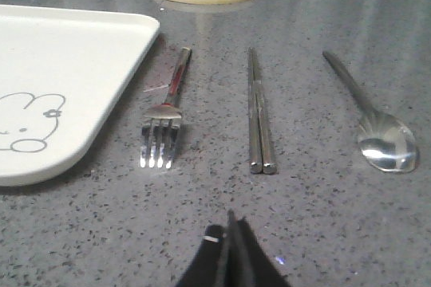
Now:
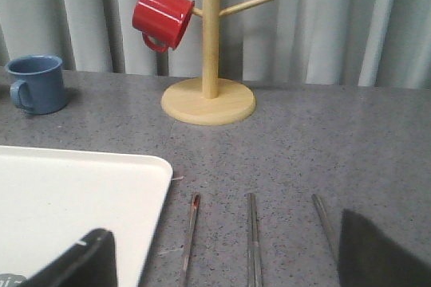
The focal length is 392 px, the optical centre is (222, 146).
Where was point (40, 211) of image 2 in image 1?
[1, 54]
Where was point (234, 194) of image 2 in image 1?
[232, 50]
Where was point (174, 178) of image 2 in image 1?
[161, 36]
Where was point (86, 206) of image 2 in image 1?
[57, 52]
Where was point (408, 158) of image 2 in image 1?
[429, 29]
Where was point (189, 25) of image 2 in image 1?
out of view
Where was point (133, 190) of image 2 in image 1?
[114, 43]
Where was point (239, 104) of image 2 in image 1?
out of view
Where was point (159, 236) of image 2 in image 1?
[142, 77]
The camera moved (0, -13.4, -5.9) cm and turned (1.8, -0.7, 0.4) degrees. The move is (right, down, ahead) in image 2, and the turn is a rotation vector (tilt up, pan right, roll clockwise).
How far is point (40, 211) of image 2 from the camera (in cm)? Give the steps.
In image 1: (1, 54)
Lens distortion: small
With the camera's turn undone = (1, 54) rotated by (-1.8, 0.7, -0.4) degrees = (8, 69)
Parallax in y = 69 - 211 = -142 px
Pixels from centre = 69 - 146 = -77 px
Depth = (focal length × move down - pixels from centre × move ahead) / parallax = (392 × (-13.4) - (-77) × (-5.9)) / (-142) = (-5252.8 - 454.3) / (-142) = -5707.1 / (-142) = 40.2 cm
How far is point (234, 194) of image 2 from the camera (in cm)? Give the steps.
In image 1: (232, 50)
Lens distortion: small
With the camera's turn undone = (232, 50) rotated by (-1.8, 0.7, -0.4) degrees = (236, 63)
Parallax in y = 63 - 194 = -131 px
Pixels from centre = 63 - 146 = -83 px
Depth = (focal length × move down - pixels from centre × move ahead) / parallax = (392 × (-13.4) - (-83) × (-5.9)) / (-131) = (-5252.8 - 489.7) / (-131) = -5742.5 / (-131) = 43.8 cm
